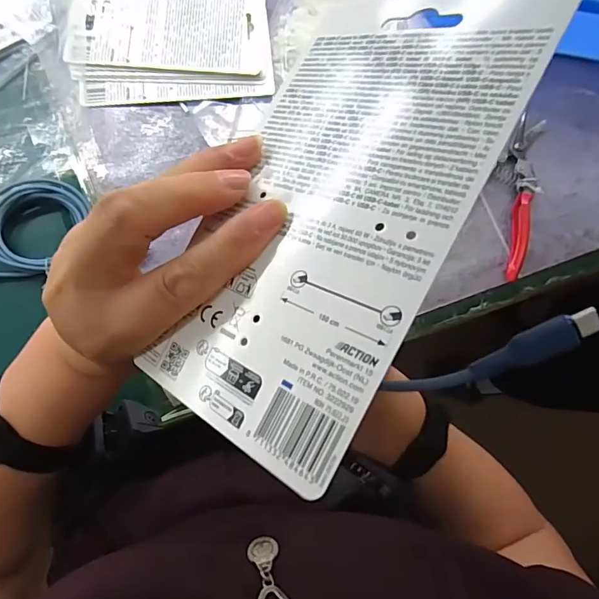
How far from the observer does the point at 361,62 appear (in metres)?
0.178

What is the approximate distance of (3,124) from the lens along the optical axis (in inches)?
14.87

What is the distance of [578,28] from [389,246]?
1.598ft

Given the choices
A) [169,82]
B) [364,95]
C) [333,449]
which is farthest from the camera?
[169,82]

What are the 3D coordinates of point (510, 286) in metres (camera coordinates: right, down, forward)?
(0.187, -0.012, 0.415)

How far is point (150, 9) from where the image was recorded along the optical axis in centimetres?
40.8

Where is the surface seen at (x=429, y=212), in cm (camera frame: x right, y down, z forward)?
(3.9, -2.7, 14.0)

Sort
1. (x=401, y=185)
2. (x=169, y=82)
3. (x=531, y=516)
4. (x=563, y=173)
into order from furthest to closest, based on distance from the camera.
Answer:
(x=563, y=173) > (x=169, y=82) > (x=531, y=516) > (x=401, y=185)

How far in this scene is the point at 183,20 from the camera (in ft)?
1.345

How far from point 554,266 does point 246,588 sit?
0.373 meters

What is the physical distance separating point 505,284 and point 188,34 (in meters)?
0.369

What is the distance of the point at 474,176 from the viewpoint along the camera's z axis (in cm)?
13.8

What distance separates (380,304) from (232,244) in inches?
2.25

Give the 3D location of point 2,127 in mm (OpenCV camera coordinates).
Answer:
(-267, -155, 377)

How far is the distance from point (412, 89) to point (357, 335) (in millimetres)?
92

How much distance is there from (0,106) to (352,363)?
425 mm

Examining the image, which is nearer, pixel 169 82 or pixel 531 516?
pixel 531 516

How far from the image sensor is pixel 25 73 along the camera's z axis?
383 mm

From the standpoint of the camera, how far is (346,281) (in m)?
0.145

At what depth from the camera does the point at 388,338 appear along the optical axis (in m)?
0.132

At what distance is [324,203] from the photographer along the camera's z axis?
6.30 inches

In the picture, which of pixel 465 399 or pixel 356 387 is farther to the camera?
pixel 465 399

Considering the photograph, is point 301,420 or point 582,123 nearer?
point 301,420
